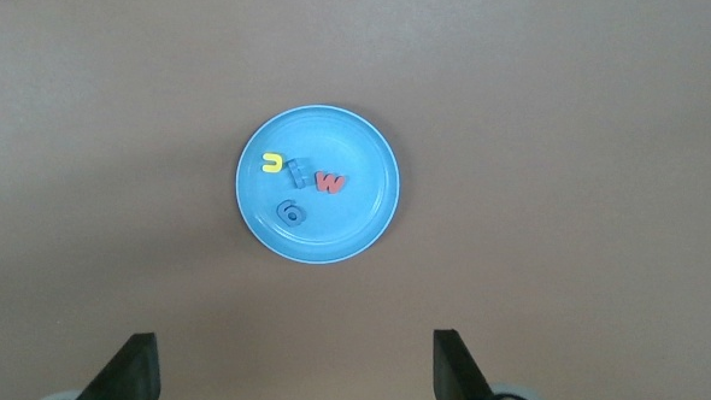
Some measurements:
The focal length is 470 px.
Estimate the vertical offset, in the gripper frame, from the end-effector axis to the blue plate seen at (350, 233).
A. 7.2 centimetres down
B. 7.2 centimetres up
A. 7.2 centimetres down
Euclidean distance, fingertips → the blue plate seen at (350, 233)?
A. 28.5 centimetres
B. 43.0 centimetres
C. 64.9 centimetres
B. 43.0 centimetres
